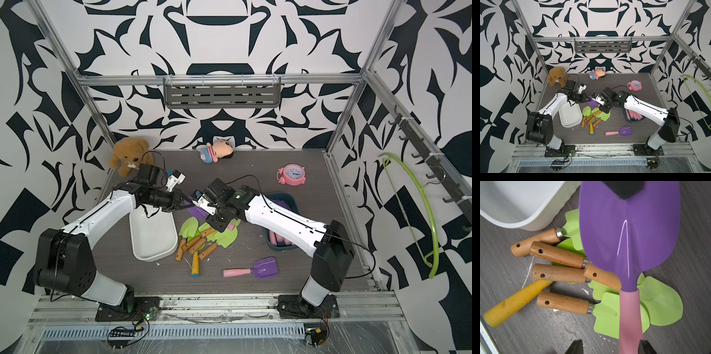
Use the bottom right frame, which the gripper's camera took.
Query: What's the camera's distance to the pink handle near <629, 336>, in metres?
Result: 0.105 metres
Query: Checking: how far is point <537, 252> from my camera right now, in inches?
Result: 8.6 inches
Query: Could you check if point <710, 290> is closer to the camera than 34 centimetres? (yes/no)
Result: yes
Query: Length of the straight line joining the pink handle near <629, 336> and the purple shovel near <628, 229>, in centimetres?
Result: 7.6 centimetres
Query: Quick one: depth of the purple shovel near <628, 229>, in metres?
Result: 0.098 metres
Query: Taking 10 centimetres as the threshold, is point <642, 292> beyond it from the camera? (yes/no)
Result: yes
